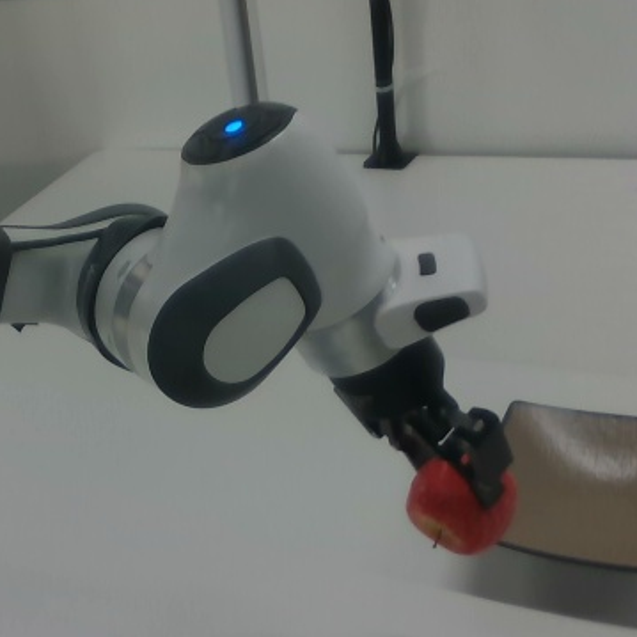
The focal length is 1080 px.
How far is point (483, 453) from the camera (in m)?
0.722
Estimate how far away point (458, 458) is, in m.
0.758
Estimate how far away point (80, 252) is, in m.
0.684
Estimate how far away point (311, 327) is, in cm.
67.3
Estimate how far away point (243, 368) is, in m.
0.619
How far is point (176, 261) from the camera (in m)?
0.609
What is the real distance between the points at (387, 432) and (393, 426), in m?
0.014
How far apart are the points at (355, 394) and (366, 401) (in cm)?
0.9
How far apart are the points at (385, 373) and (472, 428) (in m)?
0.073
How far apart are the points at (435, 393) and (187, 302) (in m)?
0.215
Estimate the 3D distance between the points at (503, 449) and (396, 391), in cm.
9.3
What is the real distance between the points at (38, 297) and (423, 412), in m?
0.271
